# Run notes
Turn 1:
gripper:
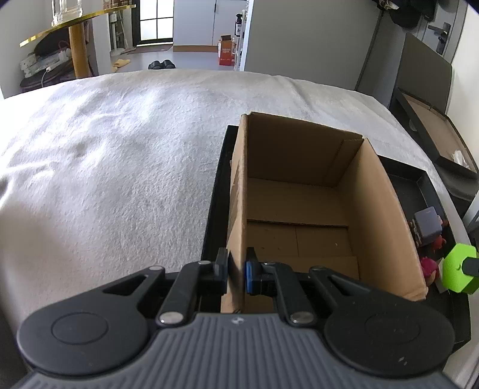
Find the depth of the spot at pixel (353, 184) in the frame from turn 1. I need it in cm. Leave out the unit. 24.3
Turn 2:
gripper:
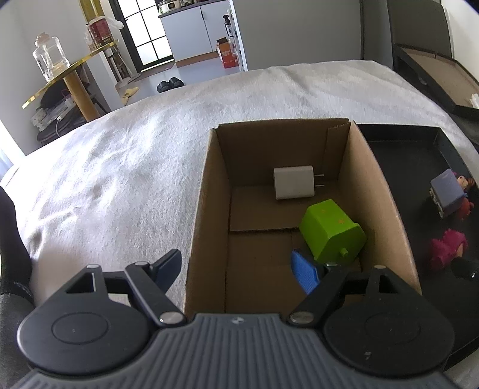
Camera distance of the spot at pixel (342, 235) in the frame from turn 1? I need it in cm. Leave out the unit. 24.2
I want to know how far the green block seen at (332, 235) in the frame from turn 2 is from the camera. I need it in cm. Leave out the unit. 17.0
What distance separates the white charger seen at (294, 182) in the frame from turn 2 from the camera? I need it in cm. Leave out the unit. 24.5
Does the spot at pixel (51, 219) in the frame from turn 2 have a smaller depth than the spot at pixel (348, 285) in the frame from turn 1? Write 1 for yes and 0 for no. 0
